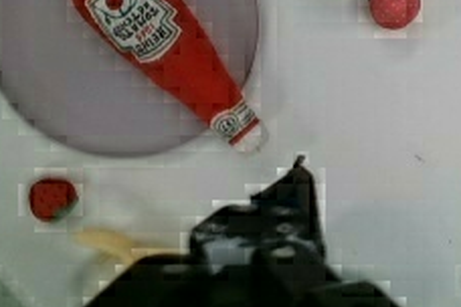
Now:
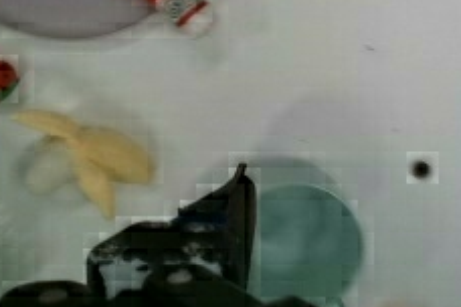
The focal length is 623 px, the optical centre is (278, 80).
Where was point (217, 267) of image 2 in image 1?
on the gripper
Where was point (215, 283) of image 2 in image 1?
on the gripper
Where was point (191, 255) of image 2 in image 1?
on the gripper
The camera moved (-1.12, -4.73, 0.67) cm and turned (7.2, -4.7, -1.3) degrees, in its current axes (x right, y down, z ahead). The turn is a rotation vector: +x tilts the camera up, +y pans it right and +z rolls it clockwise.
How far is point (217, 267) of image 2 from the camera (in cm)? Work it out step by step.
Match in image 1: it moves with the camera, so can't triangulate
Depth by eye: about 11.0 cm
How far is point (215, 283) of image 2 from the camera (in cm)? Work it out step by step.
Match in image 1: it moves with the camera, so can't triangulate
Depth by eye: about 10.1 cm
